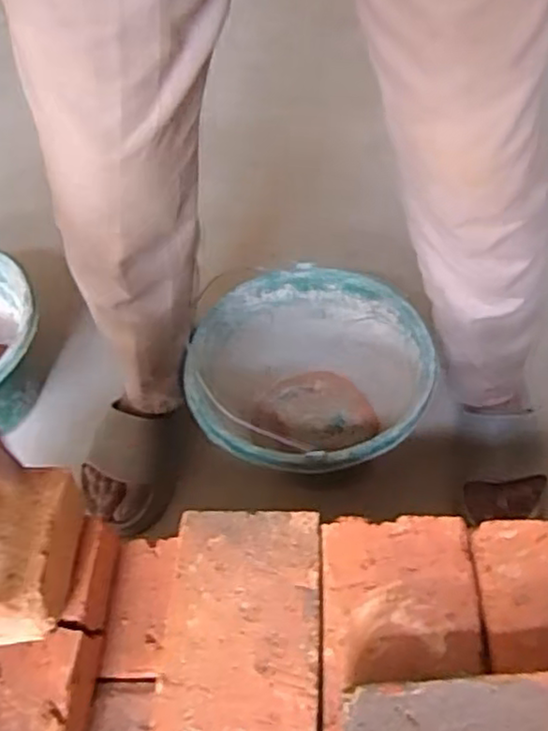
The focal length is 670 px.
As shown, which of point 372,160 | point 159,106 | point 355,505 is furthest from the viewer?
point 372,160

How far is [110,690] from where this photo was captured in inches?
18.16

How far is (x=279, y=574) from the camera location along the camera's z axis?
0.44m

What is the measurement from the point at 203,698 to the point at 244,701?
0.03 meters

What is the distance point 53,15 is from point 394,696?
0.45 m

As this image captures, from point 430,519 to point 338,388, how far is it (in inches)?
18.27

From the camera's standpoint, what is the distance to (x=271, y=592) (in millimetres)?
438

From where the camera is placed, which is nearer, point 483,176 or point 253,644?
point 253,644

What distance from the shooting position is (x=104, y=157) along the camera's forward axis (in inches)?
18.61

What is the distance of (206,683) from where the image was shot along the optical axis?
1.356 ft

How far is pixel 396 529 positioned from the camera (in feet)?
1.47

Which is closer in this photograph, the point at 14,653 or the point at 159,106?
the point at 14,653

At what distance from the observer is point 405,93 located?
48.3 centimetres

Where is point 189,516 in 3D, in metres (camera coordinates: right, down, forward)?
(-0.058, 0.105, 0.468)

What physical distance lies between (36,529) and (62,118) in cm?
27.2

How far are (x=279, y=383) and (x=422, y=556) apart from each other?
48.5cm

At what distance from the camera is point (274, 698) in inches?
15.95

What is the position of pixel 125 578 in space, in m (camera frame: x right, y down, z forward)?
(-0.109, 0.158, 0.504)

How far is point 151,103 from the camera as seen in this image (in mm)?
471

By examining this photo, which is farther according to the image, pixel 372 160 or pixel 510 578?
pixel 372 160

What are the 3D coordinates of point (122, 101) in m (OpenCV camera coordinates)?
(-0.102, -0.179, 0.457)

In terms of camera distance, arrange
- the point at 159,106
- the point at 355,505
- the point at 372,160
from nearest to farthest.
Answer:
the point at 159,106, the point at 355,505, the point at 372,160

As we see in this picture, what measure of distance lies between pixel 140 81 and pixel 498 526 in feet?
1.26
